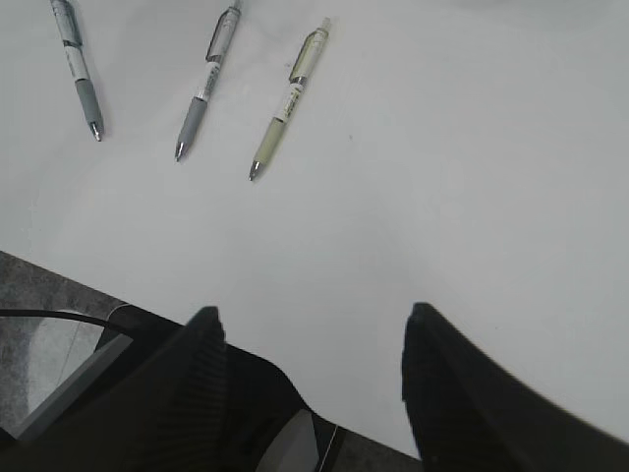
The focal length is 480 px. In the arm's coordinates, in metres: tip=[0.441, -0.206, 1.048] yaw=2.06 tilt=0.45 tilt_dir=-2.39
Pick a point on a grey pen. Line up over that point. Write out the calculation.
Grey pen: pixel (88, 92)
Where the gripper would land: (346, 252)
Error right in the picture ≈ -0.221 m
Error up in the picture ≈ 0.136 m
Picture right, in the arm's axes = (cos(yaw), sin(yaw)) = (cos(2.06), sin(2.06)) = (-0.470, 0.883)
Picture up, in the arm's axes = (-sin(yaw), cos(yaw)) = (-0.883, -0.470)
Move = error right * picture right + error up * picture up = -0.221 * (-0.470, 0.883) + 0.136 * (-0.883, -0.470) = (-0.016, -0.259) m
New position = tip + move = (0.441, -0.206) + (-0.016, -0.259) = (0.425, -0.465) m
Length of the move = sqrt((-0.016)^2 + (-0.259)^2) = 0.259 m
Already lined up (within 0.02 m)? 0.259 >= 0.02, so no
